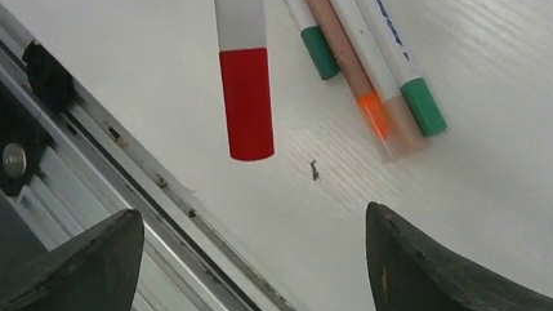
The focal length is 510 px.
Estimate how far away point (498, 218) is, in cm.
25.5
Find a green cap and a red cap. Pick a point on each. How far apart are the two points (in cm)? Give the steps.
Green cap: pixel (415, 90), depth ≈ 26.3 cm
Red cap: pixel (246, 89), depth ≈ 13.1 cm
Difference across the image ≈ 8.3 cm
Depth difference = 26.3 - 13.1 = 13.2 cm
Total distance = √(difference across the image² + depth difference²) = √(8.3² + 13.2²) = 15.6 cm
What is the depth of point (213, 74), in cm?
33.6
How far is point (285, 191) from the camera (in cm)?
31.3
